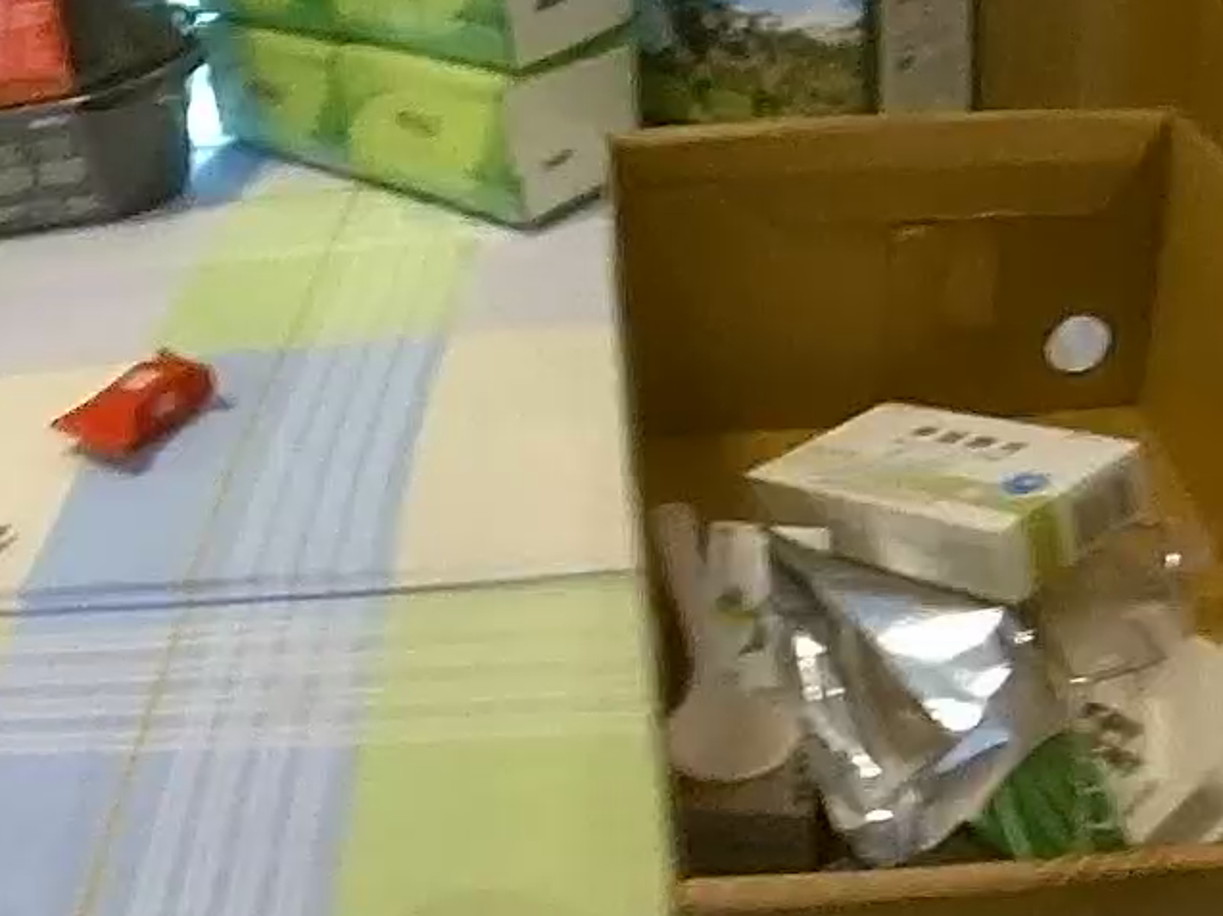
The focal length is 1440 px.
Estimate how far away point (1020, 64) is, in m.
0.799
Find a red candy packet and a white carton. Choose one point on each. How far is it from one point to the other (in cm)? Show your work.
Red candy packet: pixel (156, 392), depth ≈ 59.1 cm
White carton: pixel (978, 504), depth ≈ 40.6 cm
Difference across the image ≈ 28.7 cm
Depth difference = 59.1 - 40.6 = 18.5 cm
Total distance = sqrt(difference across the image^2 + depth difference^2) = sqrt(28.7^2 + 18.5^2) = 34.1 cm
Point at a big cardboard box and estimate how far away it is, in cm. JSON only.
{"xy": [807, 269], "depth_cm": 49.7}
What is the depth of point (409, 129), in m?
0.713
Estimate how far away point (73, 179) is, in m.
0.755
